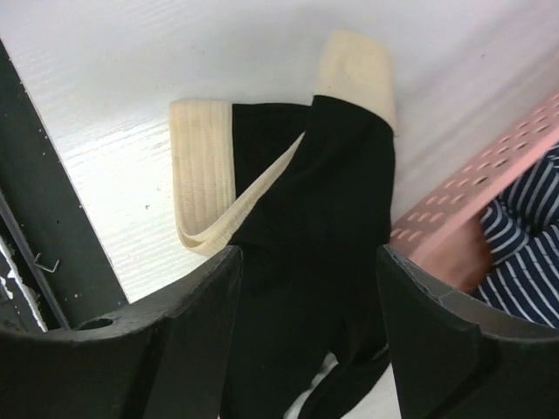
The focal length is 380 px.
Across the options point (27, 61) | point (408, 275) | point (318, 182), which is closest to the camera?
point (408, 275)

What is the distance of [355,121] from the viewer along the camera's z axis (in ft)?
0.641

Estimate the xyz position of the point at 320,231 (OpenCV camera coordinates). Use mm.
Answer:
(21, 12, 195)

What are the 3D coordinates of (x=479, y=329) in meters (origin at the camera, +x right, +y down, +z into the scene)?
(0.036, 0.022, 0.065)

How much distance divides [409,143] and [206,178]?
130 millimetres

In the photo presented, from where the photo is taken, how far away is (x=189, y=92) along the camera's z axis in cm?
23.0

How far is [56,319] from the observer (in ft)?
0.770

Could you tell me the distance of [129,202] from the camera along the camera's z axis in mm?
231

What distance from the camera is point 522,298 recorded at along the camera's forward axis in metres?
0.192

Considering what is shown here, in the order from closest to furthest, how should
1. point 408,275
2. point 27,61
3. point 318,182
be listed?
point 408,275
point 318,182
point 27,61

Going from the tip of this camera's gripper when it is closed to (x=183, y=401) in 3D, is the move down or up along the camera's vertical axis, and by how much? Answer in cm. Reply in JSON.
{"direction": "down", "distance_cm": 2.4}

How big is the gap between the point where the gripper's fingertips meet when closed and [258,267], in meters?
0.060

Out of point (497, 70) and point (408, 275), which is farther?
point (497, 70)

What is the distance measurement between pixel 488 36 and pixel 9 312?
0.340 meters

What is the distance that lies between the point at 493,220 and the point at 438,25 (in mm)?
131

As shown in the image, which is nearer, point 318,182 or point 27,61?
point 318,182

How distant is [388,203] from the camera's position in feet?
0.672

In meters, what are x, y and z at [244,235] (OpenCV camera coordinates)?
(-0.017, 0.013, 0.198)

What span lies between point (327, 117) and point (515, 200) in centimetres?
12.6

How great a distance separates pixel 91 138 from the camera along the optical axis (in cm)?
22.8

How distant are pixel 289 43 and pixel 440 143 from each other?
116 mm

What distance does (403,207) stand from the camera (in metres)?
0.240

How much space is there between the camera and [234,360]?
21.4 centimetres

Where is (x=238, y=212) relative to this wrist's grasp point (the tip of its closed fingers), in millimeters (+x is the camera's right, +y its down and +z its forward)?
(-33, -16, 58)

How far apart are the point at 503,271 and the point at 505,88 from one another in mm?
127

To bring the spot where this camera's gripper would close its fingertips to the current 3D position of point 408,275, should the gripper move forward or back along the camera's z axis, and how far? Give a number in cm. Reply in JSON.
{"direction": "back", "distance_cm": 4.6}

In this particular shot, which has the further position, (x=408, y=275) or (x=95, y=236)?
(x=95, y=236)
